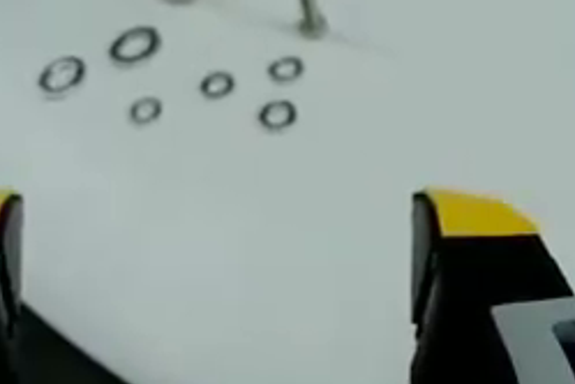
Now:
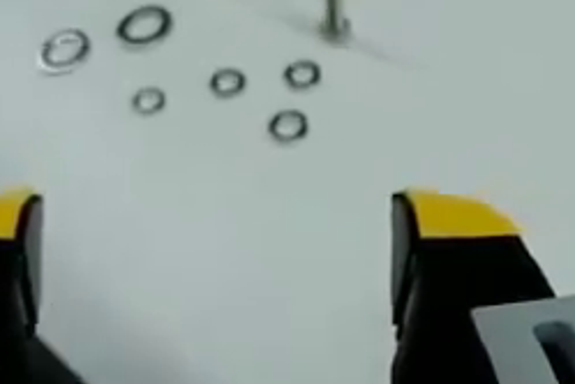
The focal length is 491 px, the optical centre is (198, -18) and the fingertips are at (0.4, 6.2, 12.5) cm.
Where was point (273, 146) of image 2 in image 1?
[264, 136]
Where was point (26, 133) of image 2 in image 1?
[31, 152]
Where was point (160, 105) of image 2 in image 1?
[156, 113]
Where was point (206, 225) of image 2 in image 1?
[209, 214]
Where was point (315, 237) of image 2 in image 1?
[313, 213]
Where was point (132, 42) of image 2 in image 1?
[124, 61]
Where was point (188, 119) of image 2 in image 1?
[182, 123]
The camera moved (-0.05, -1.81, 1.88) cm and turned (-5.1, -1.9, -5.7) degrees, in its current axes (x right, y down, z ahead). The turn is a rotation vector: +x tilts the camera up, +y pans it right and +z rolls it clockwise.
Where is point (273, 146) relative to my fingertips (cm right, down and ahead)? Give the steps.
In image 1: (264, 136)
Lens distortion: small
With the camera's turn undone = (264, 136) rotated by (5.1, 1.9, 5.7) degrees = (266, 96)
Shift in y = 96 - 146 = -50 px
Pixels from centre = 96 - (-18) = 114 px
Depth = (focal length × move down - pixels from centre × move ahead) / shift = (491 × (-1.81) - 114 × 1.88) / (-50) = (-888.71 - 214.32) / (-50) = -1103.03 / (-50) = 22.1 cm
Right of the camera ≈ 3.5 cm
Down from the camera ≈ 7.7 cm
From the fingertips = (right, down, depth) - fingertips = (3.5, 7.7, 22.1) - (0.4, 6.2, 12.5) = (3.1, 1.5, 9.6) cm
Between the fingers? no
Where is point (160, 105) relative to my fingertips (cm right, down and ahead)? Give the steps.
In image 1: (156, 113)
Lens distortion: small
With the camera's turn undone = (156, 113) rotated by (5.1, 1.9, 5.7) degrees = (163, 63)
Shift in y = 63 - 105 = -42 px
Pixels from centre = 63 - (-18) = 81 px
Depth = (focal length × move down - pixels from centre × move ahead) / shift = (491 × (-1.81) - 81 × 1.88) / (-42) = (-888.71 - 152.28) / (-42) = -1040.99 / (-42) = 24.8 cm
Right of the camera = (x - centre x) × depth / focal length = (160 - 198) × 24.8 / 491 = -1.9 cm
Down from the camera = (y - centre y) × depth / focal length = (105 - (-18)) × 24.8 / 491 = 6.2 cm
From the fingertips = (right, down, depth) - fingertips = (-1.9, 6.2, 24.8) - (0.4, 6.2, 12.5) = (-2.3, 0.0, 12.3) cm
Between the fingers? no
